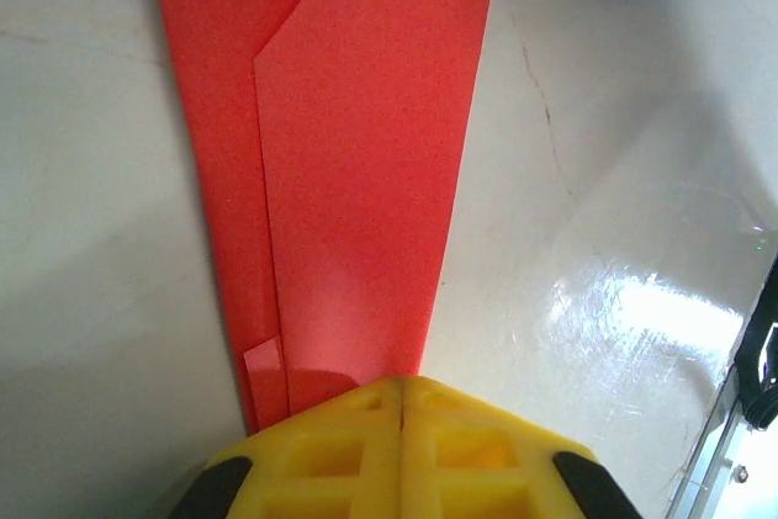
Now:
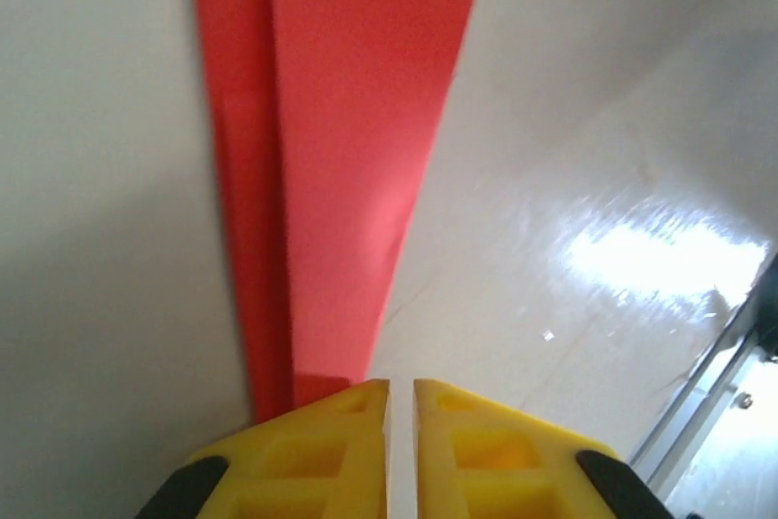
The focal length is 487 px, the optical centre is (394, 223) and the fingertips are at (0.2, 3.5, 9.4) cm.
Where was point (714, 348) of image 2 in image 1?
[704, 432]
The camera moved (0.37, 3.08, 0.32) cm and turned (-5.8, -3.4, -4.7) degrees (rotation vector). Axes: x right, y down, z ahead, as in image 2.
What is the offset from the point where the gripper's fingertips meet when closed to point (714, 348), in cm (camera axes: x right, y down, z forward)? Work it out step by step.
Match in image 1: (704, 432)
Lens distortion: small
Corrected for the turn = (704, 432) rotated by (5.8, 3.4, 4.7) degrees = (716, 408)
Disparity in y = 408 - 348 = 60 px
Pixels from centre = 408 - 223 = 185 px
Depth = (focal length * move down - pixels from centre * move ahead) / disparity = (487 * 3.08 - 185 * 0.32) / 60 = (1499.96 - 59.2) / 60 = 1440.76 / 60 = 24.0 cm
Right of the camera ~ 16.0 cm
Down from the camera ~ 6.2 cm
From the fingertips = (right, down, depth) - fingertips = (16.0, 6.2, 24.0) - (0.2, 3.5, 9.4) = (15.8, 2.7, 14.6) cm
Is that point where the fingertips would close? no
